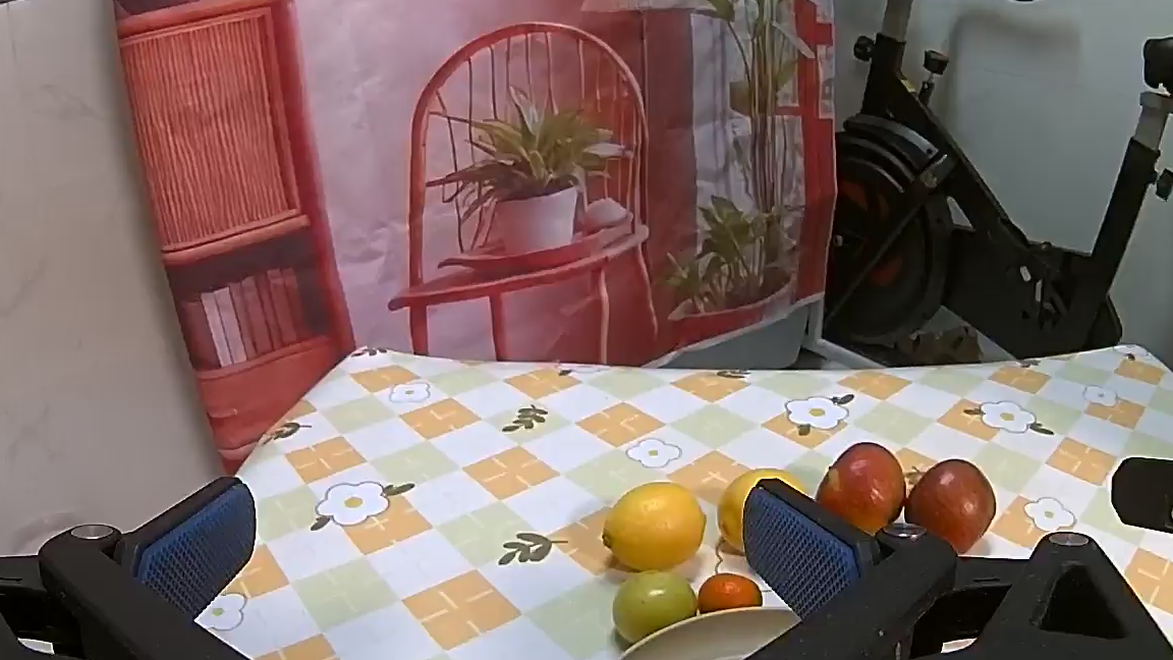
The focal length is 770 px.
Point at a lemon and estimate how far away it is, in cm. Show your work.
Position in the image: (655, 526)
Edge pixels: (610, 550), (698, 502)
Span in the image = √((698 − 610)² + (550 − 502)²) = 100 px
Physical span ≈ 6.2 cm
Depth = focal length × physical span / span in the image = 770 × 6.2 / 100 = 47.7 cm
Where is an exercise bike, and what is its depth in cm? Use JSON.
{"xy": [927, 240], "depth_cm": 136.0}
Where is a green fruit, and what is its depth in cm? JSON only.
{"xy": [655, 599], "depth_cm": 39.1}
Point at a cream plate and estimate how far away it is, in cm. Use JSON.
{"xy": [677, 659], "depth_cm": 37.3}
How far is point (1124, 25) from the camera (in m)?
1.04
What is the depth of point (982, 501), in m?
0.40
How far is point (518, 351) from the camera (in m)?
1.16
